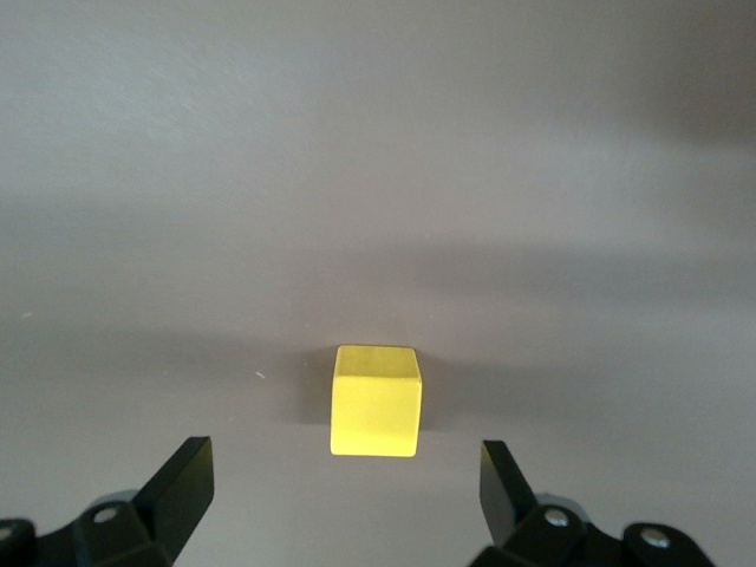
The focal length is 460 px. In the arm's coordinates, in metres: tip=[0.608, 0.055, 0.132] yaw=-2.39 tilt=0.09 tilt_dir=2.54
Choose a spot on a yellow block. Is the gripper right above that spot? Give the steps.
Yellow block: pixel (376, 378)
Where the gripper would land: (357, 335)
Error right in the image ≈ 0.011 m
Error up in the image ≈ -0.010 m
Image right, in the arm's axes = (cos(yaw), sin(yaw)) = (cos(-2.39), sin(-2.39)) = (-0.731, -0.683)
Image up, in the arm's axes = (-sin(yaw), cos(yaw)) = (0.683, -0.731)
Move = error right · image right + error up · image up = 0.011 · (-0.731, -0.683) + (-0.010) · (0.683, -0.731) = (-0.015, 0.000) m
Target = tip + move = (0.608, 0.055) + (-0.015, 0.000) = (0.593, 0.055) m
Length of the move = √((-0.015)² + 0.000²) = 0.015 m
Lined up (within 0.02 m)? 0.015 < 0.02, so yes
